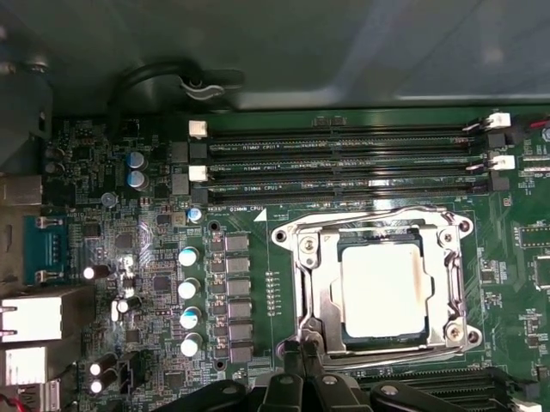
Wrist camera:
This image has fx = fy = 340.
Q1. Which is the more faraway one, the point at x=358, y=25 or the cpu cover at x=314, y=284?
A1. the cpu cover at x=314, y=284

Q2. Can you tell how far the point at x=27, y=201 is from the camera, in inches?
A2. 5.4 inches

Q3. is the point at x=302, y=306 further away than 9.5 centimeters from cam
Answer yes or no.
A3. yes

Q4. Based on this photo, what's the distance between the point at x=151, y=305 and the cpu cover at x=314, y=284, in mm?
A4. 78 millimeters

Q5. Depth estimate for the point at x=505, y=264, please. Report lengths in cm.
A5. 17.4 centimeters

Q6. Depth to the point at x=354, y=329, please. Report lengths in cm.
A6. 15.9 centimeters

